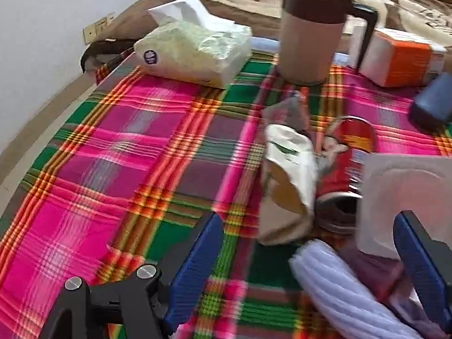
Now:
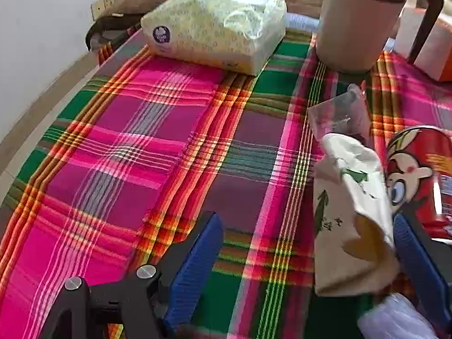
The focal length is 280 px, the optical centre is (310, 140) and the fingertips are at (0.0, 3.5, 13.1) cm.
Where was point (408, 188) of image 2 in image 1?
[328, 160]
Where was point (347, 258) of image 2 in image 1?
[279, 212]
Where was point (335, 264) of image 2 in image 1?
[272, 220]
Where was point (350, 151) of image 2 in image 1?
[284, 135]
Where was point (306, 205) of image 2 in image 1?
[257, 181]
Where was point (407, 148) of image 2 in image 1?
[332, 133]
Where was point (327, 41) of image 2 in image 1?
[283, 59]
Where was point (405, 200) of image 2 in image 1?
[324, 168]
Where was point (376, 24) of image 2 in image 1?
[320, 42]
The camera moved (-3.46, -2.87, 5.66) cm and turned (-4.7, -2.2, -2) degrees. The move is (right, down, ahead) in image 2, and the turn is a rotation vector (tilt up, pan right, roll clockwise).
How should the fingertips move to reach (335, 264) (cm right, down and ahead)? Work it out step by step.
Match in image 1: (272, 220)
Lens distortion: too large to triangulate
Depth ≈ 14.1 cm
Right of the camera ≈ 1.3 cm
Down from the camera ≈ 6.8 cm
Offset = (right, down, depth) - fingertips = (1.3, 6.8, 14.1) - (0.0, 3.5, 13.1) = (1.3, 3.3, 1.0) cm
Between the fingers? no
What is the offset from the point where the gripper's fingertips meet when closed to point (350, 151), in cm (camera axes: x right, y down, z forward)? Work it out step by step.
Match in image 1: (284, 135)
Lens distortion: small
Without the rotation = (284, 135) rotated by (4.7, 2.2, 2) degrees = (295, 111)
Shift in x = 295 - 350 = -55 px
Pixels from centre = 295 - 310 = -15 px
Depth = (focal length · move right - pixels from centre · move ahead) / shift = (280 · (-3.46) - (-15) · 5.66) / (-55) = (-968.8 - (-84.9)) / (-55) = -883.9 / (-55) = 16.1 cm
Right of the camera = (x - centre x) · depth / focal length = (350 - 310) · 16.1 / 280 = 2.3 cm
Down from the camera = (y - centre y) · depth / focal length = (151 - 140) · 16.1 / 280 = 0.6 cm
Offset = (right, down, depth) - fingertips = (2.3, 0.6, 16.1) - (0.0, 3.5, 13.1) = (2.3, -2.9, 3.0) cm
Between the fingers? no
